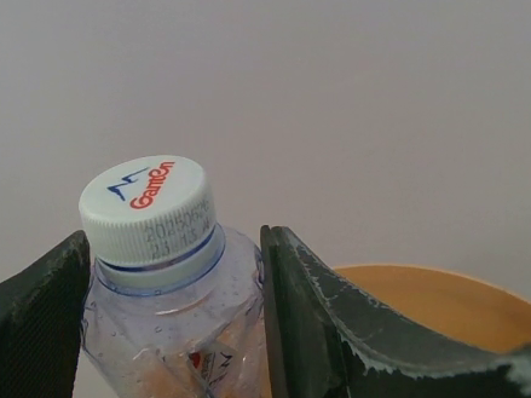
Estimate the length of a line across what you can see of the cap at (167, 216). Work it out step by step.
Actual size: about 3.2 cm
Edges: (85, 234), (213, 206)
Apparent size = sqrt((213 - 85)^2 + (234 - 206)^2) = 131 px
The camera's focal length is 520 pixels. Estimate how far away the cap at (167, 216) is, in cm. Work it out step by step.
Distance = focal length * actual size / apparent size = 520 * 3.2 / 131 = 12.7 cm
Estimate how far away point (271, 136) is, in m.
0.335
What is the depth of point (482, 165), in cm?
33.3
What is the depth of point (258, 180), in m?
0.352
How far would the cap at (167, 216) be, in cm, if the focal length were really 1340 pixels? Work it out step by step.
Distance = focal length * actual size / apparent size = 1340 * 3.2 / 131 = 32.7 cm
